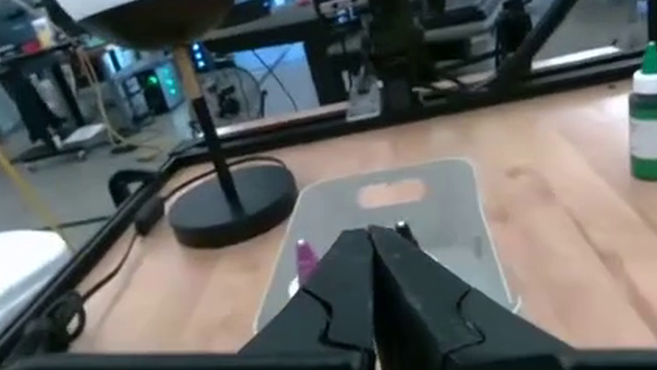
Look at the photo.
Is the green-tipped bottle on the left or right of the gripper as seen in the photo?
right
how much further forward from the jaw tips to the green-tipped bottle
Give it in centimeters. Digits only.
31.6
